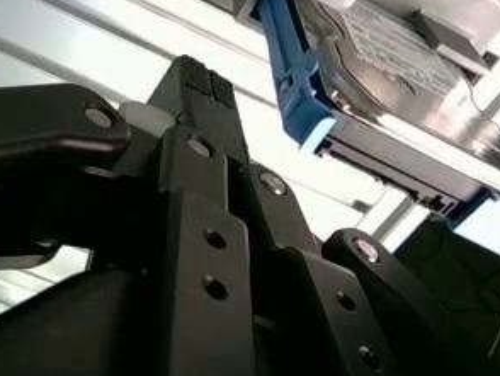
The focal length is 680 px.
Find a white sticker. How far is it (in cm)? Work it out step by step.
Pixel: (385, 39)
Endpoints: (342, 16), (456, 84)
Size in pixels = sqrt((456 - 342)^2 + (84 - 16)^2) = 133 px
Real size ≈ 5.9 cm
Distance from the camera = focal length * real size / size in pixels = 680 * 5.9 / 133 = 30.2 cm
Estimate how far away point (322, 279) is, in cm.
9.8
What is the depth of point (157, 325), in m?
0.076
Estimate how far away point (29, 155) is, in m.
0.100
